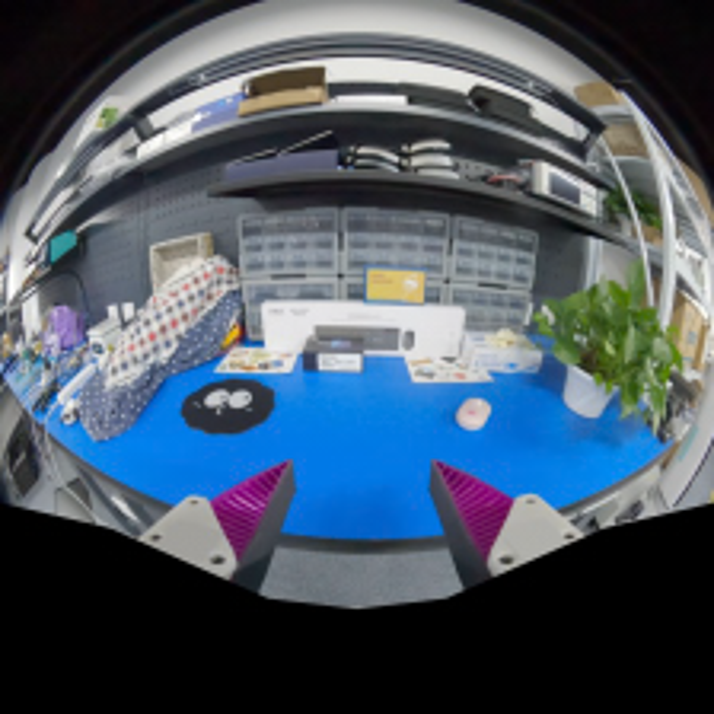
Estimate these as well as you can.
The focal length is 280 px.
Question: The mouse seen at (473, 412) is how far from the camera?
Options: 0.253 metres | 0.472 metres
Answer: 0.472 metres

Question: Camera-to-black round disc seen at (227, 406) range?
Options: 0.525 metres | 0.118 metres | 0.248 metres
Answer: 0.525 metres

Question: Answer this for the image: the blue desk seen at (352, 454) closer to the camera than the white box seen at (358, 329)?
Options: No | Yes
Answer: Yes

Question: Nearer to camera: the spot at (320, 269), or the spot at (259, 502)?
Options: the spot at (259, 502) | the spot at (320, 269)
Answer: the spot at (259, 502)

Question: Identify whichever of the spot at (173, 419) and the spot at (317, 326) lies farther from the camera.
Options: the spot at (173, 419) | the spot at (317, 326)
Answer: the spot at (317, 326)

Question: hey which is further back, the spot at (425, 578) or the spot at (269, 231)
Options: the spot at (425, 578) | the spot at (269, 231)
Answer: the spot at (425, 578)

